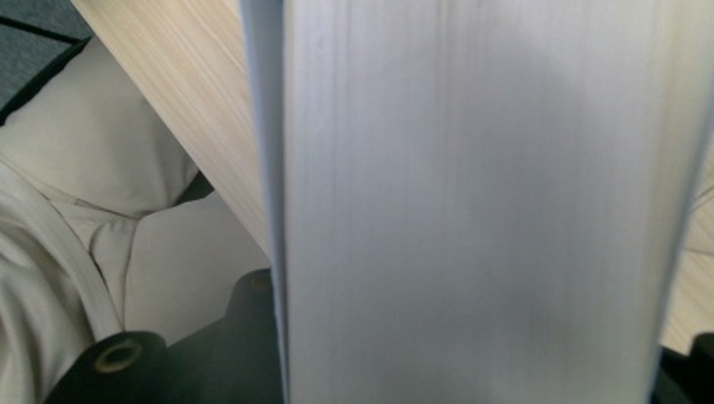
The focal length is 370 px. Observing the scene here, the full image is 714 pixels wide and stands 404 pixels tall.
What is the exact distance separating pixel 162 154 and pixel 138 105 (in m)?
0.066

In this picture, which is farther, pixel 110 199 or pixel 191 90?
pixel 110 199

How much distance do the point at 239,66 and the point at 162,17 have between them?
0.281 feet

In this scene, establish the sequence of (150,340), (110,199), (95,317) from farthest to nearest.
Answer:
1. (110,199)
2. (95,317)
3. (150,340)

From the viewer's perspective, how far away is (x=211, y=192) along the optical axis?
51.4cm

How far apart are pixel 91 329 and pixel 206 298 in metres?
0.123

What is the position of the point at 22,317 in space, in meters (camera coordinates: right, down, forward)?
(-0.308, 0.107, 0.336)

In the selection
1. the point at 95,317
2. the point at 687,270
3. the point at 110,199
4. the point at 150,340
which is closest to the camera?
the point at 150,340

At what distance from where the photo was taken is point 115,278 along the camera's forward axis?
40.6cm

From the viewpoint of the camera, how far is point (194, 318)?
39.5cm

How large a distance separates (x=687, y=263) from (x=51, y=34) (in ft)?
2.746

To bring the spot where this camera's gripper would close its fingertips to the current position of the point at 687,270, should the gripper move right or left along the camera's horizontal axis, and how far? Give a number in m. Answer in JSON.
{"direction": "right", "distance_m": 0.247}

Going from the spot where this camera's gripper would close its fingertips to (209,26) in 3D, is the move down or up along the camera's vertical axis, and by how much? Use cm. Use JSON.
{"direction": "up", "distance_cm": 15.9}

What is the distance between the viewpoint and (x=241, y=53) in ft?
1.031

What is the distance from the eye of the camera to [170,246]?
16.72 inches

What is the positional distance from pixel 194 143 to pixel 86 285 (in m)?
0.213

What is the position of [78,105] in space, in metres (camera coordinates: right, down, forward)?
(-0.308, -0.107, 0.402)

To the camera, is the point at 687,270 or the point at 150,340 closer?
the point at 150,340

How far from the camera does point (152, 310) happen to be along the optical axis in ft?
1.312

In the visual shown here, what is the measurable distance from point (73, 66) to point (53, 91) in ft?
0.120

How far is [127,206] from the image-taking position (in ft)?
1.455

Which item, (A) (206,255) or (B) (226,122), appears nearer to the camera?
(B) (226,122)

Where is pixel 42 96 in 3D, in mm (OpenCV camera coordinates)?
(-361, -120, 418)

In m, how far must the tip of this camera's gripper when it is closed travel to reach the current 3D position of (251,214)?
0.228

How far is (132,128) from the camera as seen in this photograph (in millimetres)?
417

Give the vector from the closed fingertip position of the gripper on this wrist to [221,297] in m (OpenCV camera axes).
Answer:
(-0.156, 0.098, 0.286)

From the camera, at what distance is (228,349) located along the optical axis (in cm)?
6.1
